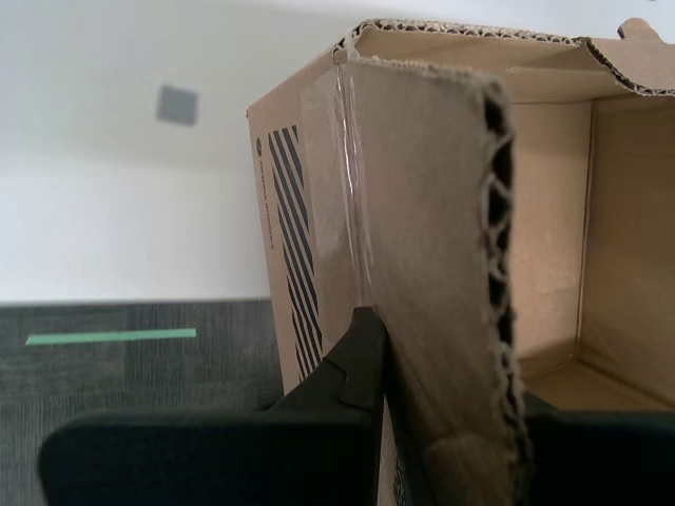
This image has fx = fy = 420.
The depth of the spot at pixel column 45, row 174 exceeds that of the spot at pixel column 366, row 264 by seven centimetres.
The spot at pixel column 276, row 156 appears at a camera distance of sixteen centimetres.
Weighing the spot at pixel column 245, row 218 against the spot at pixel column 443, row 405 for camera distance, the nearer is the spot at pixel column 443, row 405.
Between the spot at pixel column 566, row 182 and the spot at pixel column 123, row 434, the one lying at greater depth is the spot at pixel column 566, row 182.
